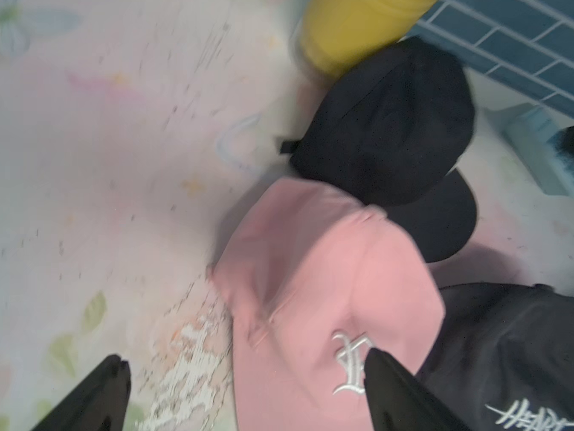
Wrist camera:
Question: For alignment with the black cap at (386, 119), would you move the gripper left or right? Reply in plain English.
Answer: Measured against the claw, the black cap at (386, 119) lies right.

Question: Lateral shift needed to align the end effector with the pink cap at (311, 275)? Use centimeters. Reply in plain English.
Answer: The lateral offset of the pink cap at (311, 275) from the gripper fingertips is 4.9 cm to the right.

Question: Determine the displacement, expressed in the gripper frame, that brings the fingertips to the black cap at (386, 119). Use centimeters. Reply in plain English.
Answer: The TCP reaches the black cap at (386, 119) after a tool-frame translation of 12.4 cm to the right, 2.9 cm up and 19.2 cm forward.

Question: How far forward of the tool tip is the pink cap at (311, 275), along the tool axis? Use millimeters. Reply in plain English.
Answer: The remaining forward travel before the fingers are even with the pink cap at (311, 275) is 103 mm.

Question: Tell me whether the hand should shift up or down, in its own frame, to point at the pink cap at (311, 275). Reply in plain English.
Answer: For pointing at the pink cap at (311, 275), the required vertical shift in the gripper frame is down.

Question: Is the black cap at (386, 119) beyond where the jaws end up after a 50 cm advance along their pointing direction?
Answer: nope

